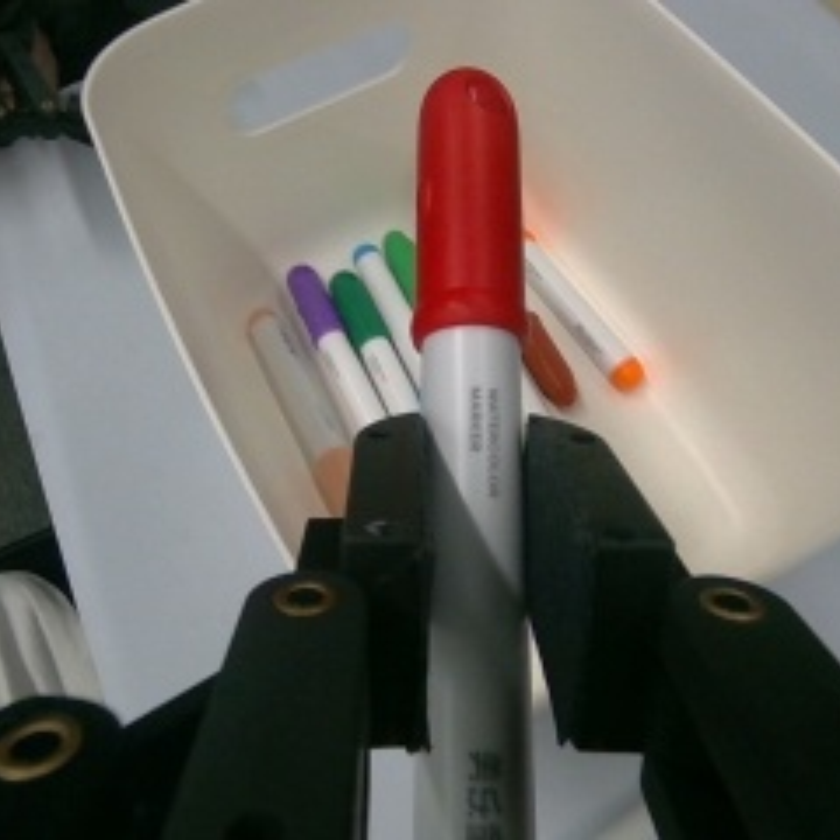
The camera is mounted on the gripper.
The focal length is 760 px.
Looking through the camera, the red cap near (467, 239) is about 0.10 meters away.
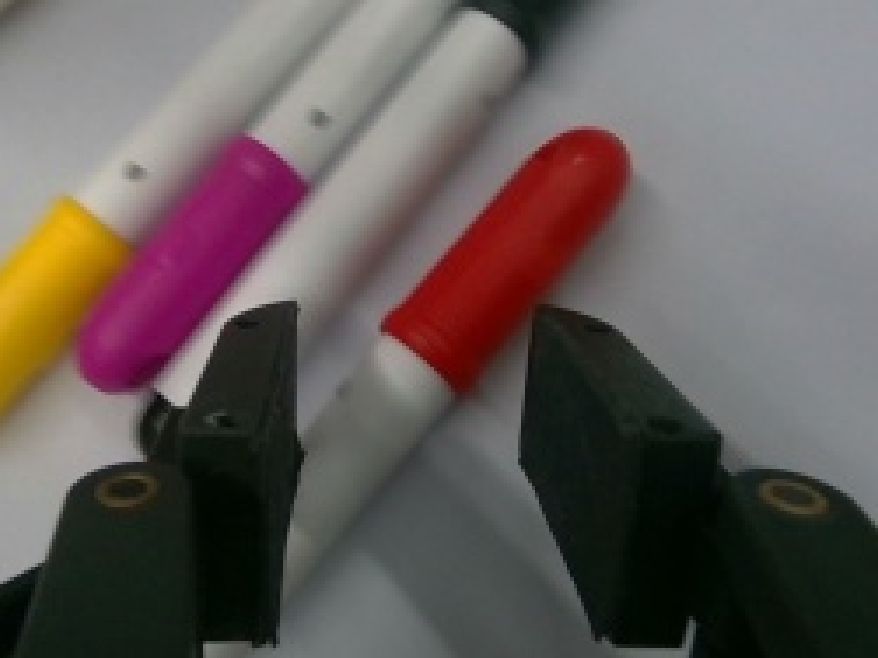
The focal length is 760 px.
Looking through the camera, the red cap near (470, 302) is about 0.11 meters away.
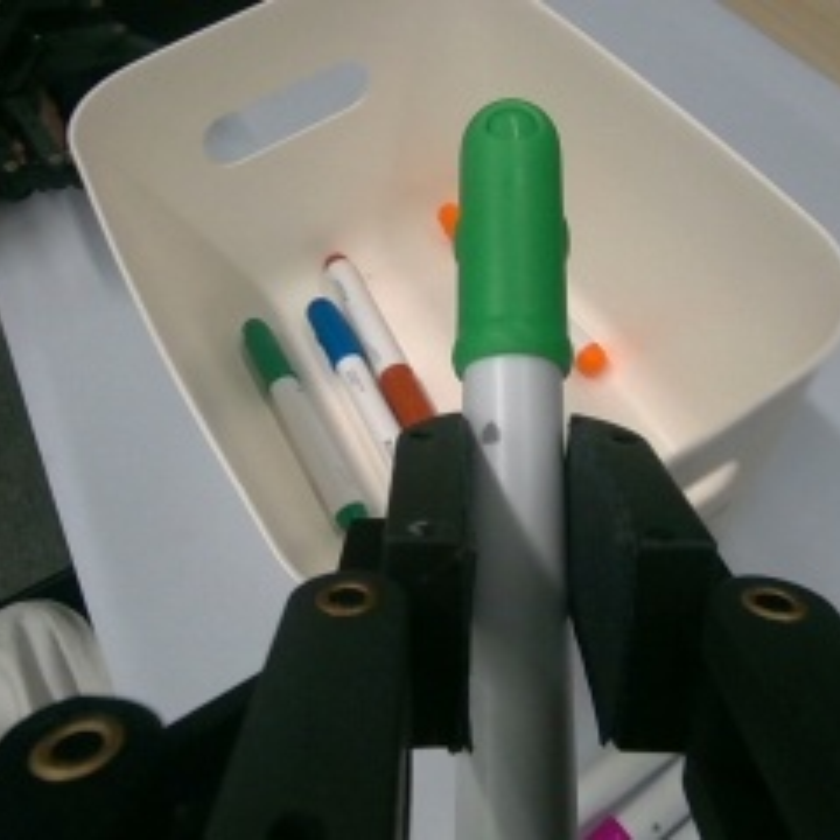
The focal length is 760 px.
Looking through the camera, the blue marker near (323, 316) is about 0.39 meters away.
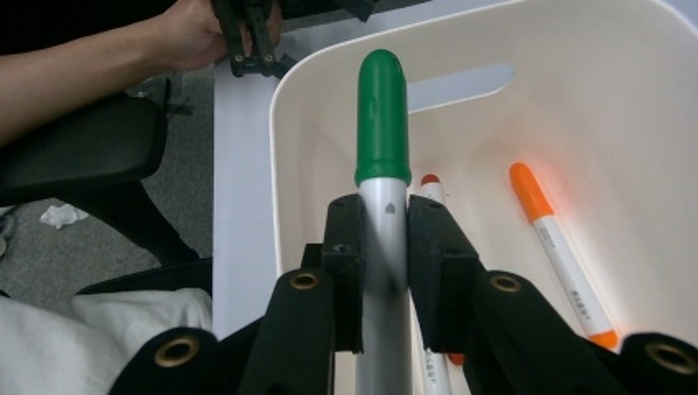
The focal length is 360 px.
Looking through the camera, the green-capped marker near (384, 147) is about 0.11 meters away.
